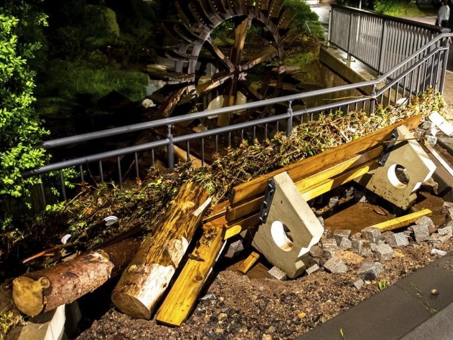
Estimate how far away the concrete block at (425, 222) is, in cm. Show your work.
Endpoints: (415, 221), (435, 227)
Physical span ~ 21.0 cm
Span in the image = sqrt((435 - 415)**2 + (227 - 221)**2) = 21 px
Focal length ~ 510 px
Depth = focal length * physical span / span in the image = 510 * 21.0 / 21 = 510.0 cm
